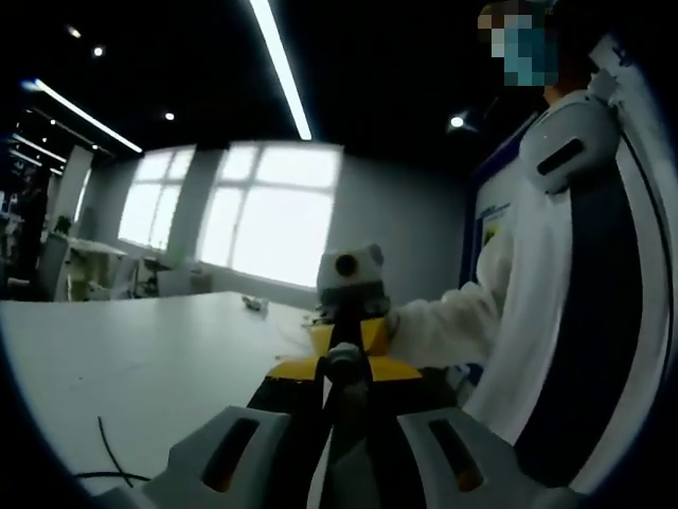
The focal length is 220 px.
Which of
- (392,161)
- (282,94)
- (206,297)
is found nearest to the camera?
(206,297)

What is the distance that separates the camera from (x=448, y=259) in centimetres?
236.3

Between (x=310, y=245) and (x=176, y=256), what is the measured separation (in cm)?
191.7

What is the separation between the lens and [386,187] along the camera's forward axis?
2445 millimetres

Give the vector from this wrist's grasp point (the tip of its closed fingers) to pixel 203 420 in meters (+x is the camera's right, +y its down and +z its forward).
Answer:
(-0.312, 0.306, 0.210)

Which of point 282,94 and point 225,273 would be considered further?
point 225,273

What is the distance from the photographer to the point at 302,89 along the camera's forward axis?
6.016 ft

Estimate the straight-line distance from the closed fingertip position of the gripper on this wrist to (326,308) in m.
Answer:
0.129

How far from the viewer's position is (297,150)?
8.347ft

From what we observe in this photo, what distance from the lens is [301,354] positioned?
0.920 metres

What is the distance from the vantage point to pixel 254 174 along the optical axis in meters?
2.541

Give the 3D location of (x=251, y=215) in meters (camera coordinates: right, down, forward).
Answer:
(-1.092, -0.490, 2.513)

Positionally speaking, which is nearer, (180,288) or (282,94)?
(180,288)

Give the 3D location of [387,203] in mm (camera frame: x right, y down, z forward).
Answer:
(502, -599, 2432)

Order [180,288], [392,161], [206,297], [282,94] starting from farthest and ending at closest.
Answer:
[392,161]
[282,94]
[206,297]
[180,288]

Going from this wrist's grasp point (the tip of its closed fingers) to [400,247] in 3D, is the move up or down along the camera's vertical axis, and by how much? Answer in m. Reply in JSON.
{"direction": "up", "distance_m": 0.156}

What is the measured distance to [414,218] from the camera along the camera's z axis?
7.900 ft

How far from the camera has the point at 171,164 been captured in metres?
2.541

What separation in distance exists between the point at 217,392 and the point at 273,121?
9.617 feet

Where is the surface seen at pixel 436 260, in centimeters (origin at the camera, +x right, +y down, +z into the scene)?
(106.4, 4.3, 236.7)

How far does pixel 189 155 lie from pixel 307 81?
7.015ft

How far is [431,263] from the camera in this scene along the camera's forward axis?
7.768 ft

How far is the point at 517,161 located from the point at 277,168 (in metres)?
2.613

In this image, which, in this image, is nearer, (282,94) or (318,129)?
(282,94)

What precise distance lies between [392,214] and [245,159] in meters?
2.010

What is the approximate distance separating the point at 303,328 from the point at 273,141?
2.376 metres

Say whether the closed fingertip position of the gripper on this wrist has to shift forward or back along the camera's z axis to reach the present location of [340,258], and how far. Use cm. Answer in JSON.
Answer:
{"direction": "forward", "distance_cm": 14.1}
